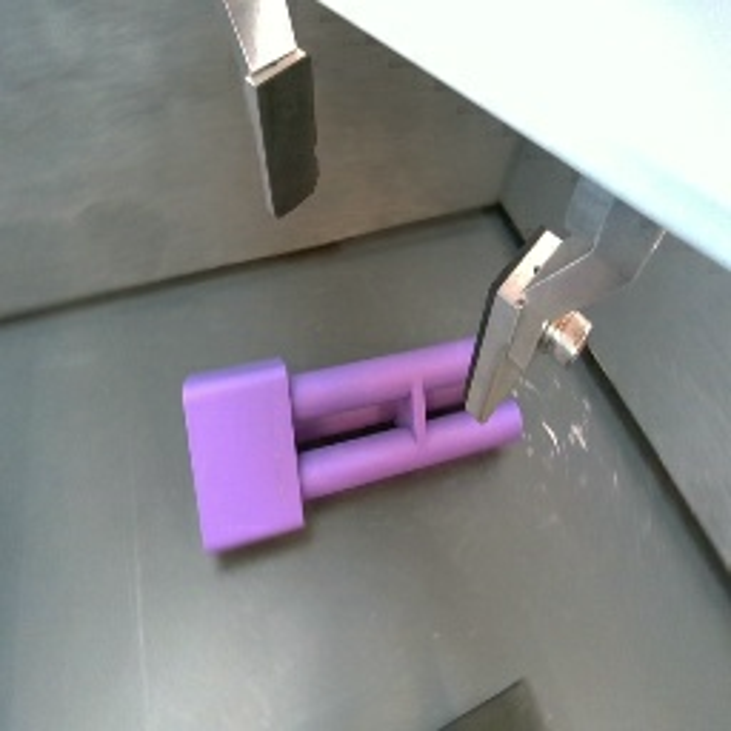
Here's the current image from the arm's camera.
[request] Distance from camera: which is greater, point [643, 364] or point [238, 626]?
[reply] Point [643, 364]
[request] Estimate, in the real 3D scene, the distance from point [652, 698] to point [221, 78]. [inches]
[reply] 12 inches
[request] Tell me the distance between point [61, 261] and point [566, 424]. [inches]
[reply] 11 inches
[request] How far off is point [652, 698] from whoever took this picture (inches)?
[reply] 7 inches
